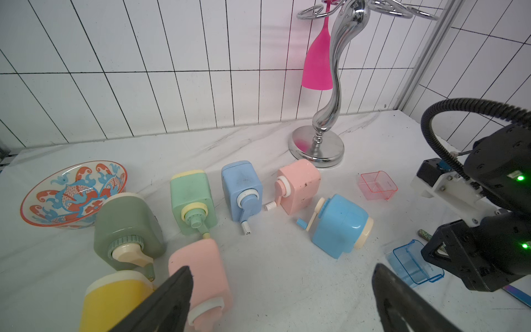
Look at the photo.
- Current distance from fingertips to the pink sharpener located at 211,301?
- ~0.127 meters.
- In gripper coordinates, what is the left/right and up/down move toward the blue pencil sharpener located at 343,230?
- Right 0.094 meters, then down 0.099 meters.
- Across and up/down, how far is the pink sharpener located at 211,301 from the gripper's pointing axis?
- Left 0.062 meters, then down 0.102 meters.
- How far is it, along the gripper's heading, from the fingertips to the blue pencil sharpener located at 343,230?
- ~0.128 meters.
